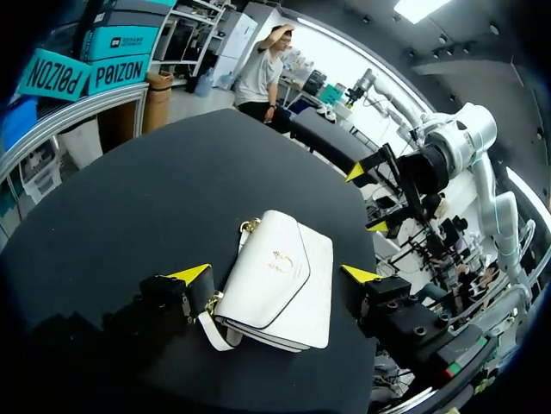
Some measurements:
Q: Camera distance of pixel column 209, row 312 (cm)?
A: approx. 17.2 cm
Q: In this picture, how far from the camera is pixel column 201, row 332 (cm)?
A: approx. 16.9 cm
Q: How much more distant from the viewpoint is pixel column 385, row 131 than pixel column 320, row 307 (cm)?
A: approx. 356.8 cm
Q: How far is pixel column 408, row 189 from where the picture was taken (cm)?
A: approx. 24.5 cm
